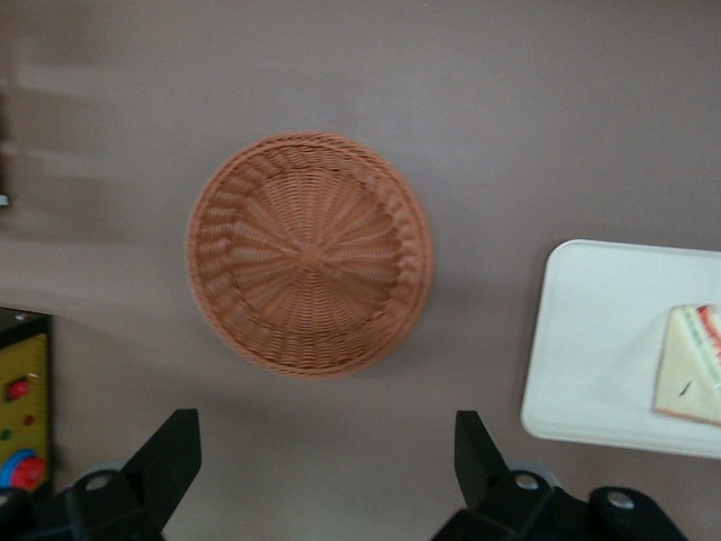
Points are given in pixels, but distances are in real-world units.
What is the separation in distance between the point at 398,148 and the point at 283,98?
154 mm

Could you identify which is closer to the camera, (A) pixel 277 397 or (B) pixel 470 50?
(B) pixel 470 50

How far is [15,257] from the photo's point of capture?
1.977 ft

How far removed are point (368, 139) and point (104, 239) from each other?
1.247 feet

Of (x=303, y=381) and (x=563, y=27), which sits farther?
(x=303, y=381)

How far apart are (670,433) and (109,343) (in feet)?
2.537

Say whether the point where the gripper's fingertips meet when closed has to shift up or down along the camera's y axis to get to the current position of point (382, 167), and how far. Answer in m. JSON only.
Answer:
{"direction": "up", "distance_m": 0.173}

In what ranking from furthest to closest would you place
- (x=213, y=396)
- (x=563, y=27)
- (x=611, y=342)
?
(x=213, y=396) > (x=611, y=342) > (x=563, y=27)

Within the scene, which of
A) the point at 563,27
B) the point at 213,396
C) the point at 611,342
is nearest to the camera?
the point at 563,27

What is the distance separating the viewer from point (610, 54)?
0.499 metres

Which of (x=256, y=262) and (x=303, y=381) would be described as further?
(x=303, y=381)

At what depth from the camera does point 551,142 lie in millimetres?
521

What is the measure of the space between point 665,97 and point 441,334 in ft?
1.254

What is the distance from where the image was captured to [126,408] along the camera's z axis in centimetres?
63.1

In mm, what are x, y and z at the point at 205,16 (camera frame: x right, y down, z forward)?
(-192, -315, 526)

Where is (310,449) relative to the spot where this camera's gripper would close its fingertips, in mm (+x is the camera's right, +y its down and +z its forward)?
(-64, 193, 456)

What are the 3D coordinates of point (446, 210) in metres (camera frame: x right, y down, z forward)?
(0.103, -0.082, 0.544)

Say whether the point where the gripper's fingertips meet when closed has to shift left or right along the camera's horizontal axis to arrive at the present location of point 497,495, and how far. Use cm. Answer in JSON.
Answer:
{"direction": "right", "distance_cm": 4.3}

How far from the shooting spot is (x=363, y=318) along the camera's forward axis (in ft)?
1.844

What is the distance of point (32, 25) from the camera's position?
545 millimetres

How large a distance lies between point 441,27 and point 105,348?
2.012 feet

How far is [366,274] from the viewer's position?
1.813 ft

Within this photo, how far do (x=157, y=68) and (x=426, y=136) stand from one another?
0.346m

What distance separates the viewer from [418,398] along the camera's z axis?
0.593 metres

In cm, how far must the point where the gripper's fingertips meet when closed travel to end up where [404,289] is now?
37.1

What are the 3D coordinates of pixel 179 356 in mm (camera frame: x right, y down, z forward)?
(-258, 112, 610)

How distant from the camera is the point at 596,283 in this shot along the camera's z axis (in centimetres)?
54.4
